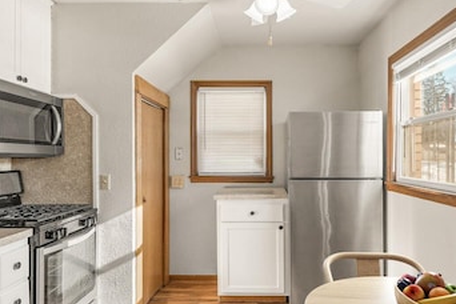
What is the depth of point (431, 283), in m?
1.387
